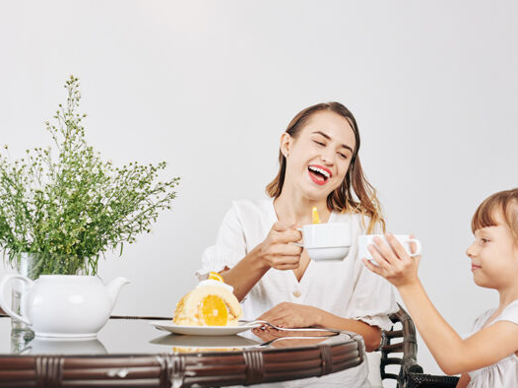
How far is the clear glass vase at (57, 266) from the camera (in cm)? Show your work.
Edges: (21, 252), (20, 351)
Real span ≈ 19.5 cm
Span in the image = √((21 − 20)² + (351 − 252)²) = 99 px
Focal length ≈ 680 px
Depth = focal length × real span / span in the image = 680 × 19.5 / 99 = 133.9 cm
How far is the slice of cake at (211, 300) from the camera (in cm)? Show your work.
Edges: (175, 312), (242, 312)
Real span ≈ 12.1 cm
Span in the image = 242 − 175 = 67 px
Depth = focal length × real span / span in the image = 680 × 12.1 / 67 = 122.8 cm
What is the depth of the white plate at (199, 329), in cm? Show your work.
Edges: (151, 324), (260, 325)
Real span ≈ 19.1 cm
Span in the image = √((260 − 151)² + (325 − 324)²) = 109 px
Depth = focal length × real span / span in the image = 680 × 19.1 / 109 = 119.2 cm
